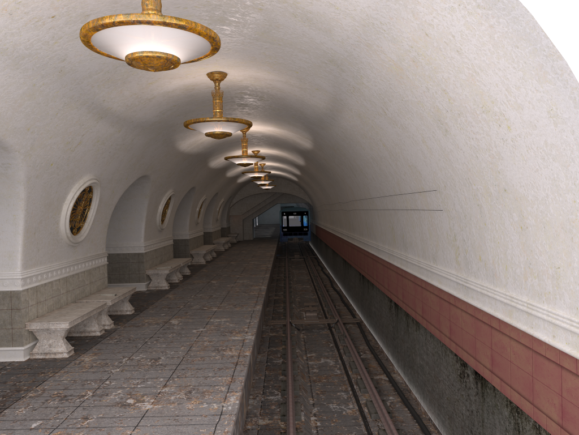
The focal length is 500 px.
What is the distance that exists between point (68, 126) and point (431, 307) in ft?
17.8

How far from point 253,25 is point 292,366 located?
6.25 metres

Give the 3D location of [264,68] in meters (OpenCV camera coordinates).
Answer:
(-0.34, -2.04, 6.91)

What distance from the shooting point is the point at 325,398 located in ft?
27.2

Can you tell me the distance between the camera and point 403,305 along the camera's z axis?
8268 millimetres

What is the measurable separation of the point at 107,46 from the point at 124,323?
21.7ft

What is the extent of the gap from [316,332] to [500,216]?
9062mm

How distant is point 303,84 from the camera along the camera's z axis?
7.07 m

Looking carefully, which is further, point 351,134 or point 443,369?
point 351,134

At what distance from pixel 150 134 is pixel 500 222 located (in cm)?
706

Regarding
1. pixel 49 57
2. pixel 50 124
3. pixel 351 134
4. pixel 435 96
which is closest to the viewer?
pixel 435 96

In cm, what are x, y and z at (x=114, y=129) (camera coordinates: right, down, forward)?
(-280, -140, 803)

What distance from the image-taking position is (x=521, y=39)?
2785 mm

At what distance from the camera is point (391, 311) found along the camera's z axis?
9.76 metres

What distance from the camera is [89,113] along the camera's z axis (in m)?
6.88

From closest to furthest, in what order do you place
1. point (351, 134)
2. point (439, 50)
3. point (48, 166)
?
point (439, 50)
point (48, 166)
point (351, 134)

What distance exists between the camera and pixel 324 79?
248 inches

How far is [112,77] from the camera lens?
634 cm

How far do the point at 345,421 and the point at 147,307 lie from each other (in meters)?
5.12

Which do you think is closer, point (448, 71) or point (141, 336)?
point (448, 71)

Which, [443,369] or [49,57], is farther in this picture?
[443,369]

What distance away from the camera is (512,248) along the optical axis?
4.14m

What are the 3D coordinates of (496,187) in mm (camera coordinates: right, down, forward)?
(1706, -250, 4139)
